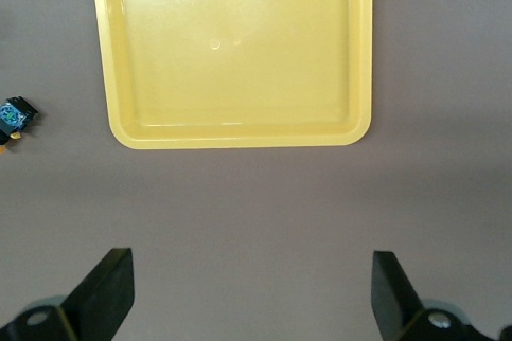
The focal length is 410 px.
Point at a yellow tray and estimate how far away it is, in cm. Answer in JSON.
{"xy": [236, 29], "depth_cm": 52.3}
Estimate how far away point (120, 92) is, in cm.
52.8
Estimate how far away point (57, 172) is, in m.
0.574
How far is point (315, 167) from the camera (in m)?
0.556
